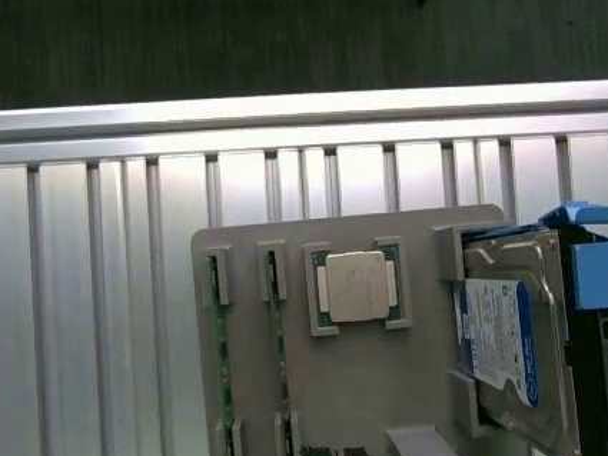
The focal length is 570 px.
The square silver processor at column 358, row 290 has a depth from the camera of 35.6 centimetres.
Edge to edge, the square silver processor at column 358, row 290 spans 4.4 centimetres.
